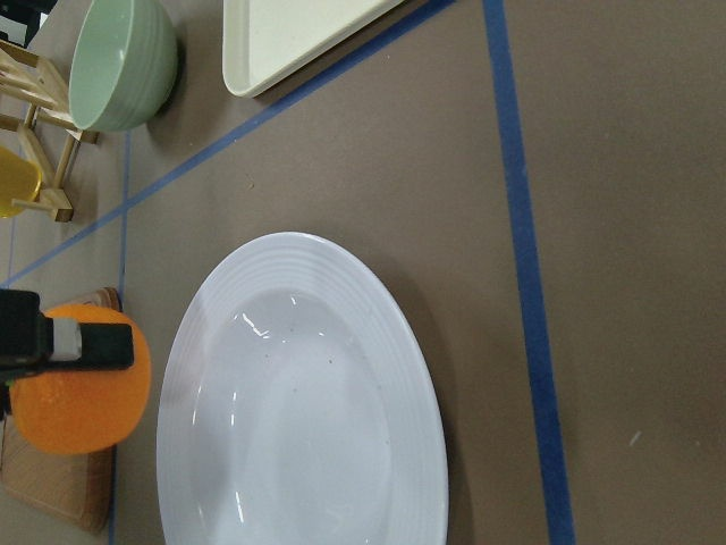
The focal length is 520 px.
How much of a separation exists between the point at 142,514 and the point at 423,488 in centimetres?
31.0

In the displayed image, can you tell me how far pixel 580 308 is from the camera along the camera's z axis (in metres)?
0.20

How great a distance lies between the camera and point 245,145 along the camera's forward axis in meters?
0.37

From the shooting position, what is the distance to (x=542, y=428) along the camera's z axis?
0.667ft

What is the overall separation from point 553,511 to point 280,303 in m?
0.16

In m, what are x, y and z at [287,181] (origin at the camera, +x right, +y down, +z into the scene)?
(-0.048, -0.057, 0.335)

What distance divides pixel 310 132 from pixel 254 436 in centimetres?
18.7

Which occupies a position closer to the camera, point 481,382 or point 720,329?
point 720,329

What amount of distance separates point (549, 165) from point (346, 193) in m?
0.12

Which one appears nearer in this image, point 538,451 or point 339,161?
point 538,451

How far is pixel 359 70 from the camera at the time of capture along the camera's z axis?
30.0 centimetres

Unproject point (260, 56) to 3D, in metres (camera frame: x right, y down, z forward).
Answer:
(-0.072, -0.150, 0.365)

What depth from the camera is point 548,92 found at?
21.9cm

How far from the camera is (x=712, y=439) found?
0.17 m

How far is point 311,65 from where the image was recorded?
1.085 ft

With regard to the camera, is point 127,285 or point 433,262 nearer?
point 433,262

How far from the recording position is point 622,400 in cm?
18.5

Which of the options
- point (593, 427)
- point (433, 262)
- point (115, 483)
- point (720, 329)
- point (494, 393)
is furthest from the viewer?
point (115, 483)

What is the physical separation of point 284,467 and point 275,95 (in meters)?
0.24

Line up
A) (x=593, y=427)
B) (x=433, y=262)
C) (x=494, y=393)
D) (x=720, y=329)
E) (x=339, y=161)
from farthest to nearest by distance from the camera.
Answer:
(x=339, y=161) → (x=433, y=262) → (x=494, y=393) → (x=593, y=427) → (x=720, y=329)

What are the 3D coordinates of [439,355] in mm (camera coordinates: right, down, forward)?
(35, 39, 240)

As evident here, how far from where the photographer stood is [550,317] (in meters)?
0.21

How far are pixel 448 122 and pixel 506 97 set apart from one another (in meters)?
0.03
